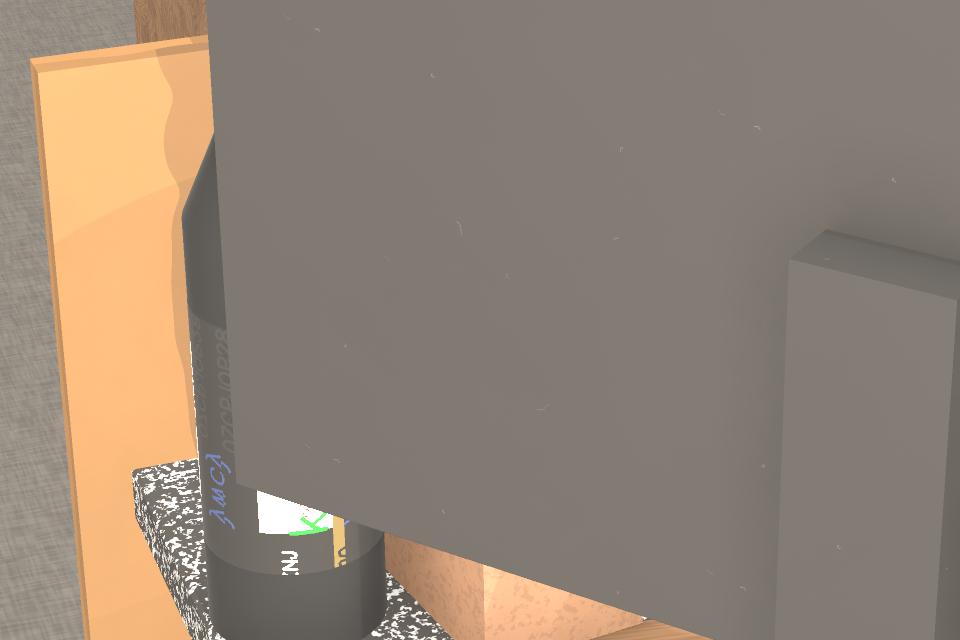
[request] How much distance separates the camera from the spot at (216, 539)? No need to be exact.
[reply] Approx. 115 cm
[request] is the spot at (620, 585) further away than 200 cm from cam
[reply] Nope
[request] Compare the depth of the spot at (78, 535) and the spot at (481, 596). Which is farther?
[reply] The spot at (78, 535)
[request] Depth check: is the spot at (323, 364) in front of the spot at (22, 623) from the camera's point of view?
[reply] Yep
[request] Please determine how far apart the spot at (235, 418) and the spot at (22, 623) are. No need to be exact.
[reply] Approx. 157 cm
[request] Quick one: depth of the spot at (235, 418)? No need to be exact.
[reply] Approx. 104 cm
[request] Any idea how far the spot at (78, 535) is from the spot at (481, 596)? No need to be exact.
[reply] Approx. 37 cm
